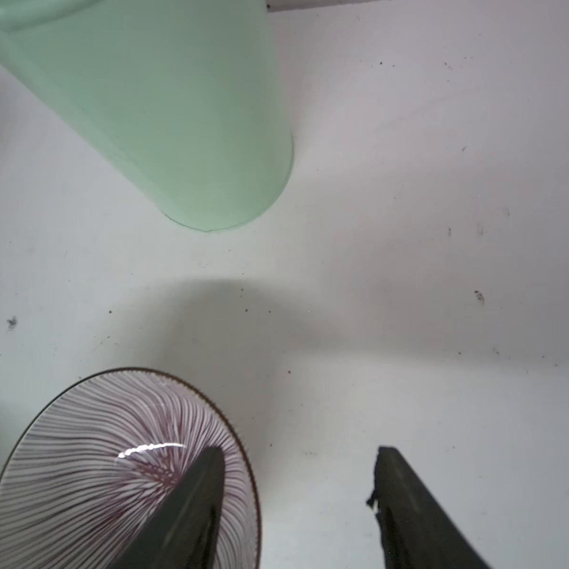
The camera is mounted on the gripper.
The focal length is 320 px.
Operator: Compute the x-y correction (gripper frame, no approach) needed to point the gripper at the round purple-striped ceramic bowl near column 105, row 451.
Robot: Left by 0.098 m / down by 0.059 m.
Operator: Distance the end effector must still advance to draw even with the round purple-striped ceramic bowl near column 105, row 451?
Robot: Around 0.048 m.
